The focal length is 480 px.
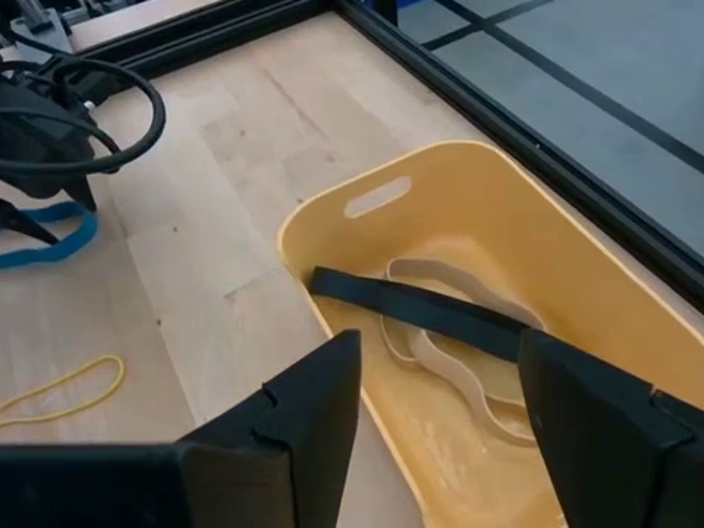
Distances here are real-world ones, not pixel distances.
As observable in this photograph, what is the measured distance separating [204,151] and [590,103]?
65.74 inches

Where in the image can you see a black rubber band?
(420,305)

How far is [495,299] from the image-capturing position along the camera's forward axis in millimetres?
291

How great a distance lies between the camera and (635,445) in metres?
0.060

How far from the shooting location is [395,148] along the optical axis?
1.343ft

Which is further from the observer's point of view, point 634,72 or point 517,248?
point 634,72

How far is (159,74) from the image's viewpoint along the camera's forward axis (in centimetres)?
52.4

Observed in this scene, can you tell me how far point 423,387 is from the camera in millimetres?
278

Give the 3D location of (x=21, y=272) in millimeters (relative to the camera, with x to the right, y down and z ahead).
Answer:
(-251, 6, 384)

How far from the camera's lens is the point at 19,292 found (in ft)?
1.221

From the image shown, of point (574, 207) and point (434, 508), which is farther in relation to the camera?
point (574, 207)

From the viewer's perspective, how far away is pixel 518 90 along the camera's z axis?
70.06 inches

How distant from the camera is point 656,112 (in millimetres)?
1602

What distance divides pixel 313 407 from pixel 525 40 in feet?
7.388

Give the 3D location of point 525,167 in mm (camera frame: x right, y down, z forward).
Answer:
(142, -78, 376)

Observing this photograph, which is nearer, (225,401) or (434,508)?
(434,508)

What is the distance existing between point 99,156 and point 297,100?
19.1cm

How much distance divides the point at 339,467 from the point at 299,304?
0.246 meters
